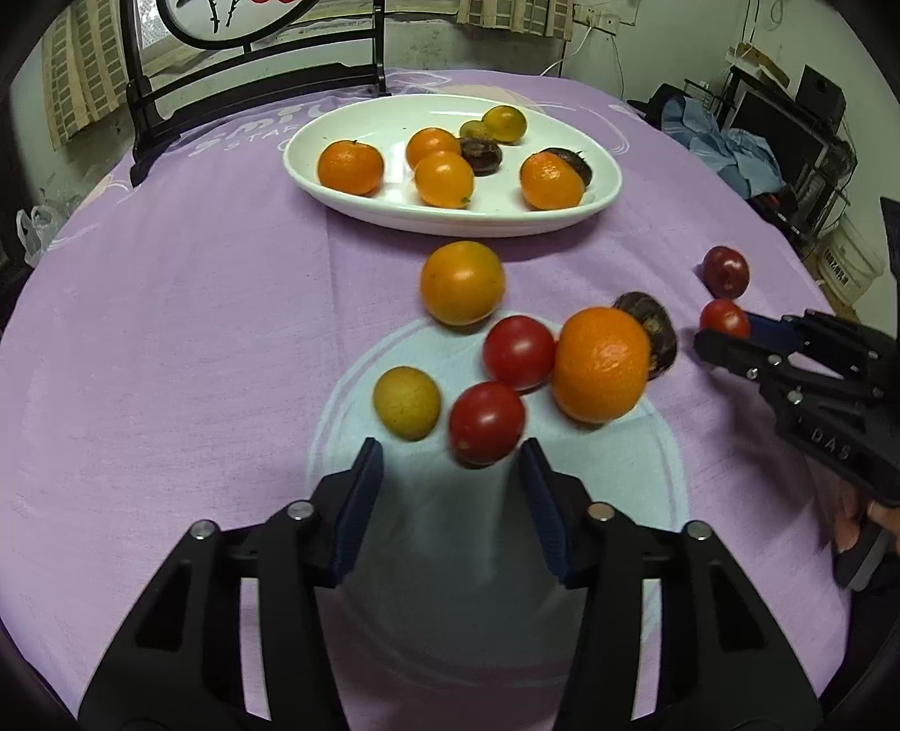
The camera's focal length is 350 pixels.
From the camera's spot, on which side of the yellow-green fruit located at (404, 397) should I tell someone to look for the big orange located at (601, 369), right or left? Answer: Right.
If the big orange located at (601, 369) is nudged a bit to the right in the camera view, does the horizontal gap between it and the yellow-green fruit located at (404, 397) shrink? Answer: No.
